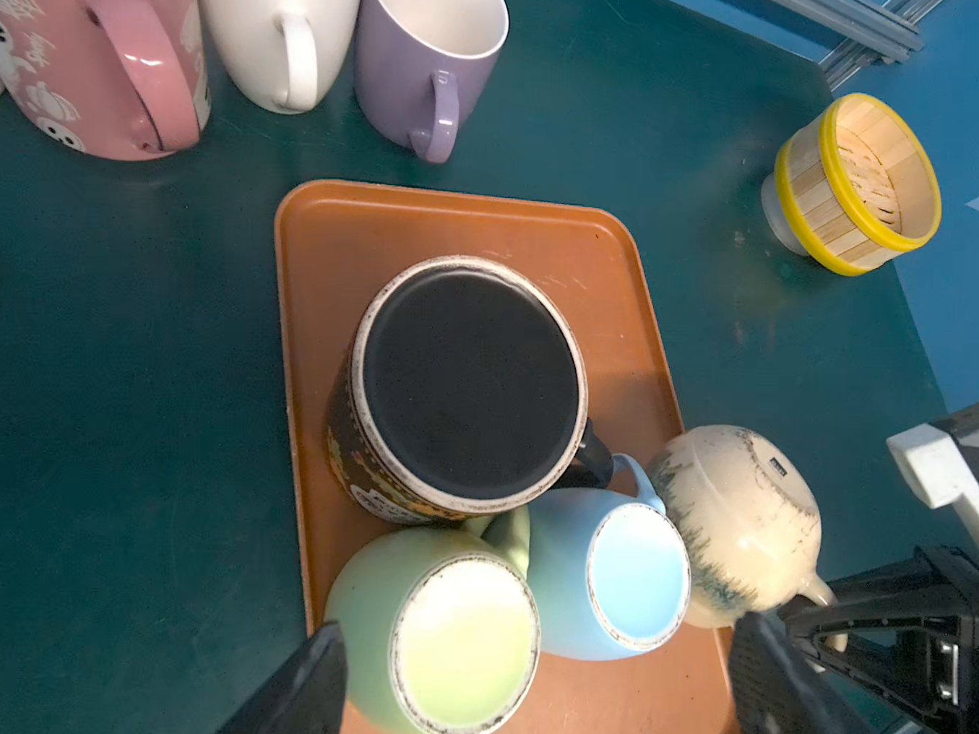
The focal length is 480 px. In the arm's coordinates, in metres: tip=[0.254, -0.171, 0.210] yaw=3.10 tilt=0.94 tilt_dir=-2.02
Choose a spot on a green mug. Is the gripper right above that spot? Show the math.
Green mug: pixel (447, 632)
Where the gripper would land: (407, 594)
Offset right in the image ≈ 0.014 m
Offset up in the image ≈ -0.011 m
Image right, in the arm's axes = (cos(yaw), sin(yaw)) = (cos(3.10), sin(3.10)) = (-0.999, 0.042)
Image up, in the arm's axes = (-sin(yaw), cos(yaw)) = (-0.042, -0.999)
Move = offset right × image right + offset up × image up = 0.014 × (-0.999, 0.042) + (-0.011) × (-0.042, -0.999) = (-0.014, 0.012) m
Goal = tip + move = (0.254, -0.171) + (-0.014, 0.012) = (0.240, -0.159) m
Distance to move = √((-0.014)² + 0.012²) = 0.018 m
Lined up (within 0.02 m)? 0.018 < 0.02, so yes
